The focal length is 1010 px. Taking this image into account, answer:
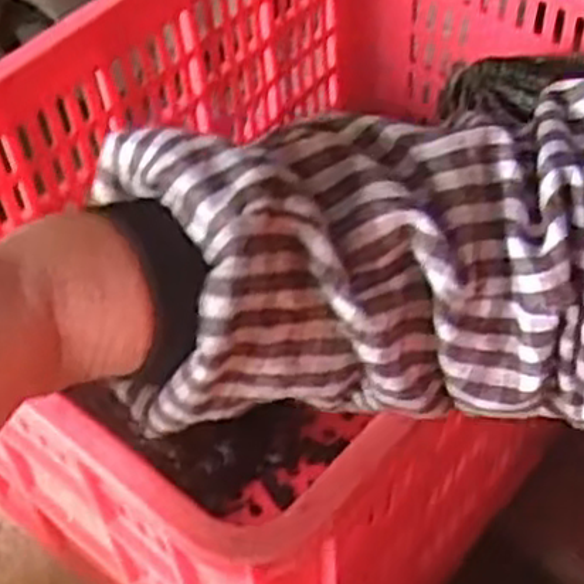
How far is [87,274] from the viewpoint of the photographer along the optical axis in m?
0.284

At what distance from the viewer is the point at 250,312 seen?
292 millimetres

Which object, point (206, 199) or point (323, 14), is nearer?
point (206, 199)

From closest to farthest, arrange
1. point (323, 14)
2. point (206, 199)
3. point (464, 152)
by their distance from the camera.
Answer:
point (206, 199) → point (464, 152) → point (323, 14)

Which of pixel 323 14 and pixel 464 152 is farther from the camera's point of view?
pixel 323 14

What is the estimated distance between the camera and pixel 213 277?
282 millimetres

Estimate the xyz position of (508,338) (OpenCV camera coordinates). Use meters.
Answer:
(0.071, 0.015, 0.335)

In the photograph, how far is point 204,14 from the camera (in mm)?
761

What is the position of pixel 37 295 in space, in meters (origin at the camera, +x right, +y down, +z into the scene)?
(-0.069, 0.001, 0.275)

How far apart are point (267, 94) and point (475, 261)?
583 millimetres

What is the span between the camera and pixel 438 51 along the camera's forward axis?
3.010 feet

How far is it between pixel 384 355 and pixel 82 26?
433mm

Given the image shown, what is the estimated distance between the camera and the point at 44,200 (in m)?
0.720

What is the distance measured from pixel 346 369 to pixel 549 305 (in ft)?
0.218

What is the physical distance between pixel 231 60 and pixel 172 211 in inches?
21.47

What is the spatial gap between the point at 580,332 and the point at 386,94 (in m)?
0.673

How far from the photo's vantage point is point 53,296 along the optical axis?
0.911ft

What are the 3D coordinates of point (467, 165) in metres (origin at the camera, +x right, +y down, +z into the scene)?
(0.056, -0.040, 0.325)

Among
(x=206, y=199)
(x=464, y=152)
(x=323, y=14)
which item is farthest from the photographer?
(x=323, y=14)

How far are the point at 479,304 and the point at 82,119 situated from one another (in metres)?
0.444

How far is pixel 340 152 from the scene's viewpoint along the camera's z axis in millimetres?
318

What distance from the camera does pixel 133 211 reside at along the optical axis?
0.308 m
